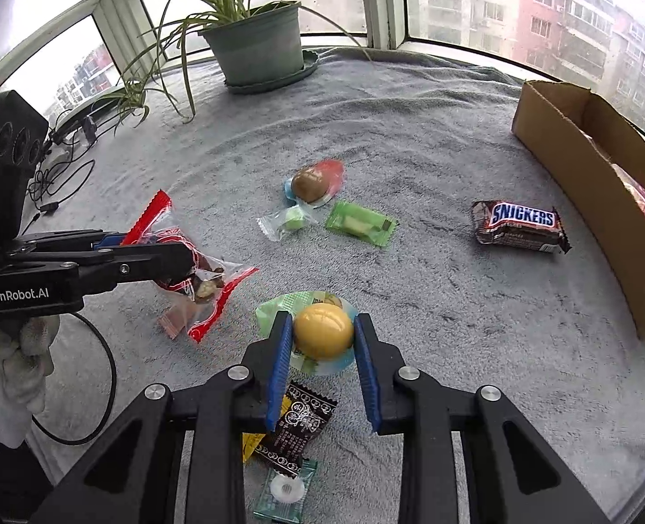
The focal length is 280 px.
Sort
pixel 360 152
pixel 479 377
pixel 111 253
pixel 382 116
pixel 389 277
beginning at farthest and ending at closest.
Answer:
1. pixel 382 116
2. pixel 360 152
3. pixel 389 277
4. pixel 479 377
5. pixel 111 253

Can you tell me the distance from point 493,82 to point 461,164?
0.214 m

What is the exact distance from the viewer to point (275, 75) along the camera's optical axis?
309 mm

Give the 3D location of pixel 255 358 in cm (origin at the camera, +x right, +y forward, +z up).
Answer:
(-2.2, 8.6, -3.2)

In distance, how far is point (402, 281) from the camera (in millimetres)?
162

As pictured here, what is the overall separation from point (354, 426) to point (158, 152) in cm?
36.5

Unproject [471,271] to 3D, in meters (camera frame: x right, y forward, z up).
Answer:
(0.094, 0.157, -0.007)

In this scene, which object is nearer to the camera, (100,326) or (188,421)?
(188,421)

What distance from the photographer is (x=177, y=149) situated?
28.3 cm

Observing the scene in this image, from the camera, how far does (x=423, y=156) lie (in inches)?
8.28

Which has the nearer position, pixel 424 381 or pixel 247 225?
pixel 424 381

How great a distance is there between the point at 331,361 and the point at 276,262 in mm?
87

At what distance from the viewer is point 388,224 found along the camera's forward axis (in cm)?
18.2

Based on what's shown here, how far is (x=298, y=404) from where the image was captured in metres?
0.131

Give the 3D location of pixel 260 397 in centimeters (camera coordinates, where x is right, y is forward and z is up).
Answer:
(-1.8, 7.1, -3.9)

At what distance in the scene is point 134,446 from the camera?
0.158 feet

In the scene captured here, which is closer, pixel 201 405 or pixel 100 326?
pixel 201 405

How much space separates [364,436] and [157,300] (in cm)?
16.9

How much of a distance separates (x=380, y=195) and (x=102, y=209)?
32.3 centimetres

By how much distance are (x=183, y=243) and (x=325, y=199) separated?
10.8 centimetres

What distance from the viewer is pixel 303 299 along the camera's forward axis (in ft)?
0.416

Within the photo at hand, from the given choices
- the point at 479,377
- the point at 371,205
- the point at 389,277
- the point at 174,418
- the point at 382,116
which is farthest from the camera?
the point at 382,116

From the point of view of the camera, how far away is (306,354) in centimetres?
11.3
